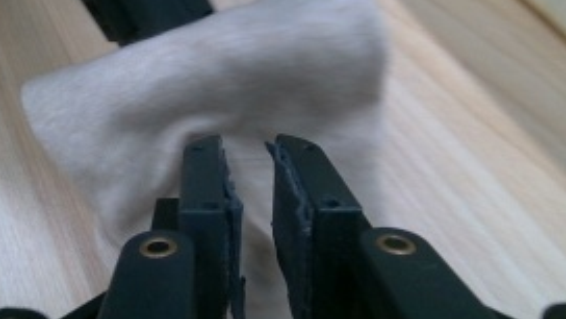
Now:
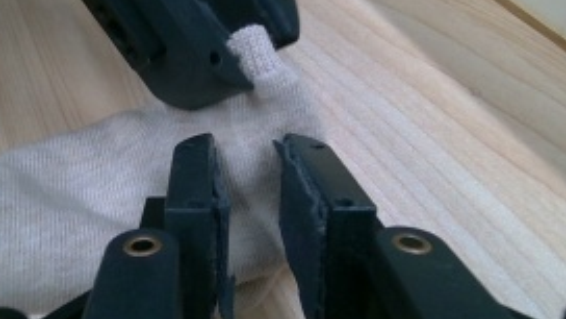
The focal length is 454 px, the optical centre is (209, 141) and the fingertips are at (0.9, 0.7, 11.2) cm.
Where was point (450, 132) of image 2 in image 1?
[444, 103]
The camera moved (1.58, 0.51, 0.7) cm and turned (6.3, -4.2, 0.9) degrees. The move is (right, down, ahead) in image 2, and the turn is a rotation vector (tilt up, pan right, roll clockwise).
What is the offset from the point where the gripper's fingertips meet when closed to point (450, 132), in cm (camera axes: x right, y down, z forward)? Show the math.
Same point in image 1: (444, 103)
Lens distortion: small
Without the rotation = (444, 103) rotated by (-6.3, 4.2, -0.9) degrees = (487, 148)
Disparity in x = 487 - 450 = 37 px
Pixels from centre = 487 - 209 = 278 px
Depth = (focal length · move right - pixels from centre · move ahead) / disparity = (454 · 1.58 - 278 · 0.7) / 37 = (717.32 - 194.6) / 37 = 522.72 / 37 = 14.1 cm
Right of the camera = (x - centre x) · depth / focal length = (450 - 209) · 14.1 / 454 = 7.5 cm
Down from the camera = (y - centre y) · depth / focal length = (132 - 141) · 14.1 / 454 = -0.3 cm
Offset = (right, down, depth) - fingertips = (7.5, -0.3, 14.1) - (0.9, 0.7, 11.2) = (6.6, -1.0, 2.9) cm
Between the fingers? no
